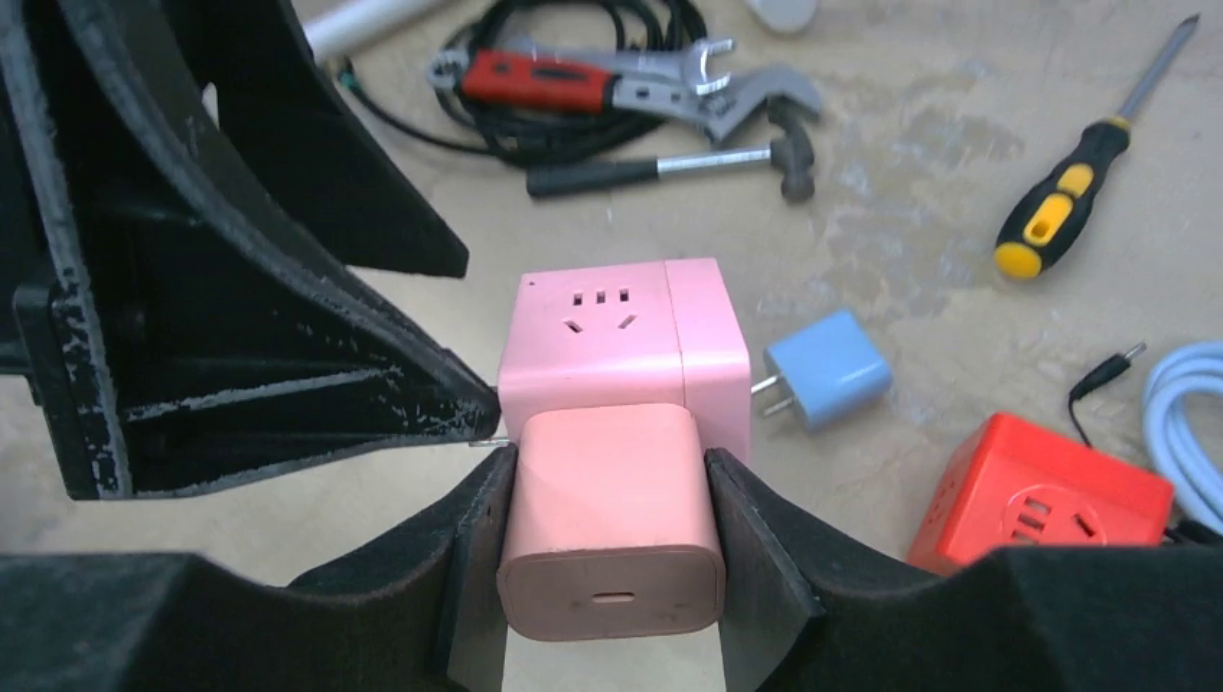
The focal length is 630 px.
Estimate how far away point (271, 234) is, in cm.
11.0
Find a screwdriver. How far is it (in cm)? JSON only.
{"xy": [1046, 222], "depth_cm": 28.0}
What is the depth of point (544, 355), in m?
0.147
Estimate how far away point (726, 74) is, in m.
0.390
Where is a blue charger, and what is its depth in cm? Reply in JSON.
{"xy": [825, 364], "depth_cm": 28.0}
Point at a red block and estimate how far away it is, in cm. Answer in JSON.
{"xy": [1033, 490], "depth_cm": 21.3}
